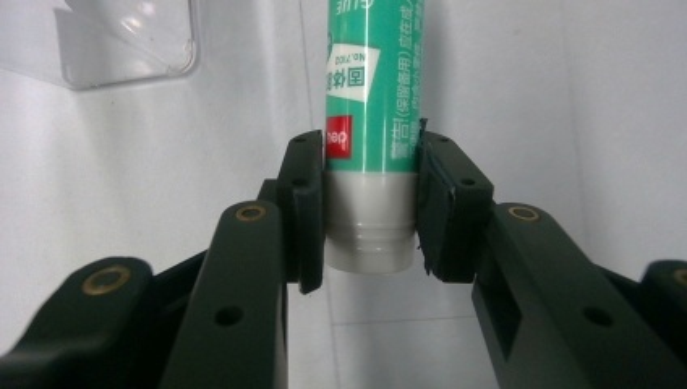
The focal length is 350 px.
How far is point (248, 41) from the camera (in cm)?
13.4
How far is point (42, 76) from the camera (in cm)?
14.4
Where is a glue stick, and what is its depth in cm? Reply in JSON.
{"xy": [375, 26], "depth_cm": 7.6}
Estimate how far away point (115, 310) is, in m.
0.045
